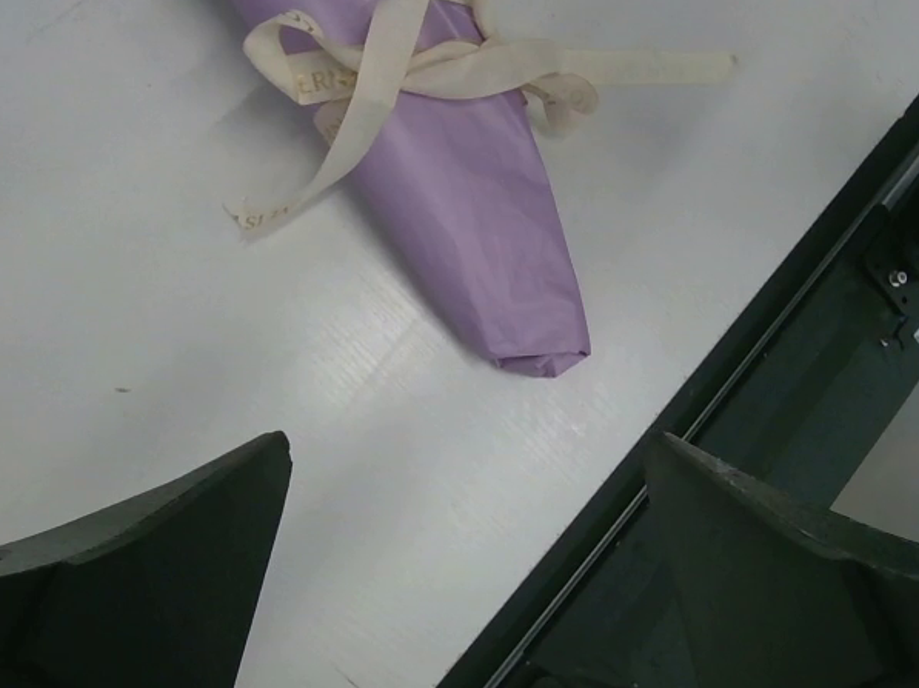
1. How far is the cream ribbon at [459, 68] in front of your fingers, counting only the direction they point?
26.7 centimeters along the approach axis.
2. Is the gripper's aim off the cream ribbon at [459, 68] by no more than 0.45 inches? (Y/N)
N
